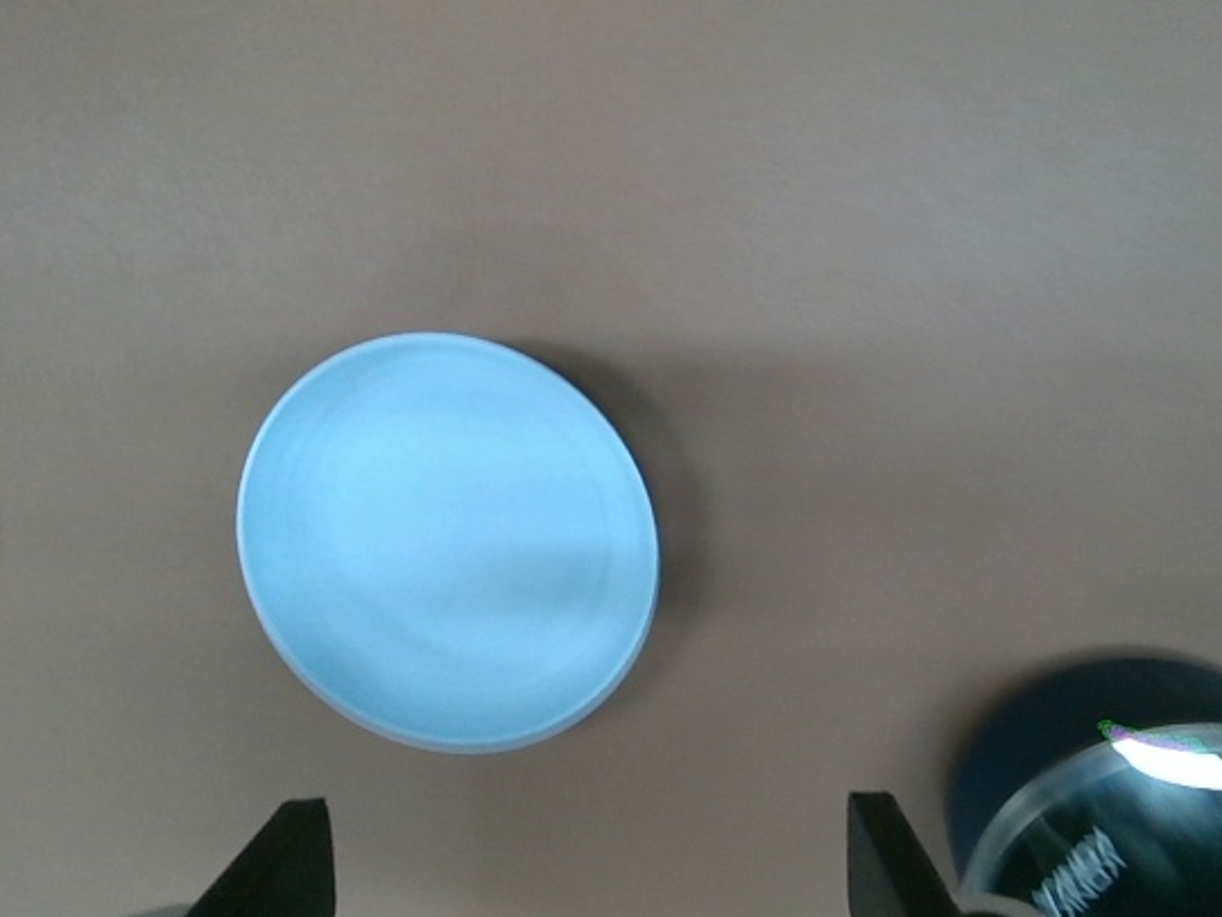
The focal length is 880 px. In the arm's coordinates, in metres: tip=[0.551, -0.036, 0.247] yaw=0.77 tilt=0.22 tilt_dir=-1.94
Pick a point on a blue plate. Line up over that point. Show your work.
Blue plate: pixel (449, 533)
Going straight down, the gripper lands at: (728, 513)
Offset right in the image ≈ -0.134 m
Offset up in the image ≈ -0.013 m
Image right, in the arm's axes = (cos(yaw), sin(yaw)) = (cos(0.77), sin(0.77)) = (0.718, 0.696)
Image up, in the arm's axes = (-sin(yaw), cos(yaw)) = (-0.696, 0.718)
Move = offset right · image right + offset up · image up = -0.134 · (0.718, 0.696) + (-0.013) · (-0.696, 0.718) = (-0.087, -0.103) m
Goal = tip + move = (0.551, -0.036) + (-0.087, -0.103) = (0.464, -0.139) m
Distance to move = √((-0.087)² + (-0.103)²) = 0.135 m
Lined up before the move (within 0.02 m)? 0.135 ≥ 0.02, so no
